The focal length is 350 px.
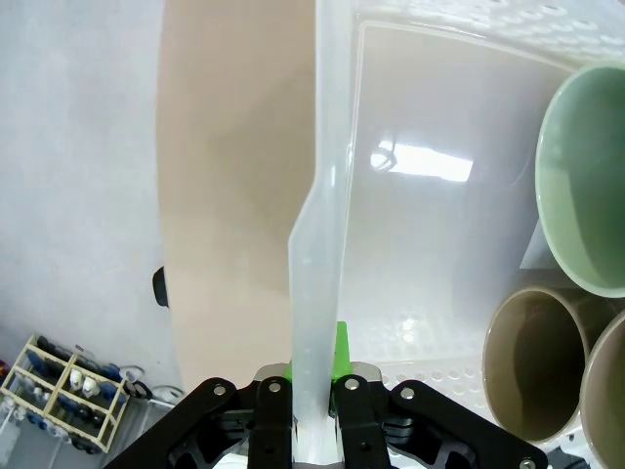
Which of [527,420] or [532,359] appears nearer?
[527,420]

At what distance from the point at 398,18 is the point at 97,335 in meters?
2.454

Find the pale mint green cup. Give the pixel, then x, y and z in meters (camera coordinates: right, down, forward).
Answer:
(585, 187), at (0.148, -0.028, 0.149)

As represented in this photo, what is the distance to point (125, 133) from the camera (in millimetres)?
1127

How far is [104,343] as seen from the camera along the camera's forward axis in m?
2.008

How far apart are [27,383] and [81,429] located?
650mm

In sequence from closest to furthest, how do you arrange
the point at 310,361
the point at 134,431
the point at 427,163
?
1. the point at 310,361
2. the point at 427,163
3. the point at 134,431

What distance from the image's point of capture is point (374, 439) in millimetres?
77

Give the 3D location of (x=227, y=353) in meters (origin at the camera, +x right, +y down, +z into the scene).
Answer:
(-0.073, 0.098, 0.290)

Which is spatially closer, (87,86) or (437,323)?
(437,323)

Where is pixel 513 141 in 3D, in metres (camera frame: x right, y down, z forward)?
(0.104, -0.051, 0.158)

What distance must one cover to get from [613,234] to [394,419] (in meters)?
0.161

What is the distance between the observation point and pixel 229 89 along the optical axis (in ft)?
0.510

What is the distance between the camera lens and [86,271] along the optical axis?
1602mm

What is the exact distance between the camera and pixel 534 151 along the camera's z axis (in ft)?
0.523

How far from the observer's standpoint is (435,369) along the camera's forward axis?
0.748ft

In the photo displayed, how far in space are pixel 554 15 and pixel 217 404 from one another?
20.8cm

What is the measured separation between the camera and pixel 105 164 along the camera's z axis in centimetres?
121.4
